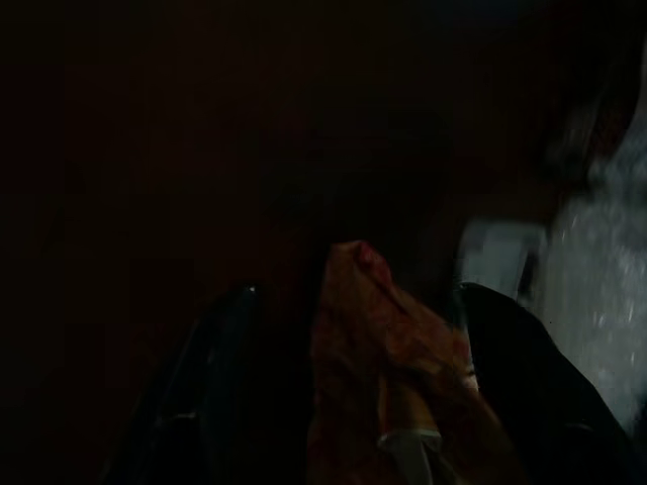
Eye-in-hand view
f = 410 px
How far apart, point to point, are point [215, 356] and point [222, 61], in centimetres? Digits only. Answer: 6.9
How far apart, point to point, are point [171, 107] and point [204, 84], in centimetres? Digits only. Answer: 1.0
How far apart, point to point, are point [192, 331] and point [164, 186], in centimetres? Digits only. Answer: 3.7
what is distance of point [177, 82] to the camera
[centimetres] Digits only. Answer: 9.3
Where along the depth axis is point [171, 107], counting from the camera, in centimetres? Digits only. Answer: 9.4
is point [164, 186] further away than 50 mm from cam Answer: yes
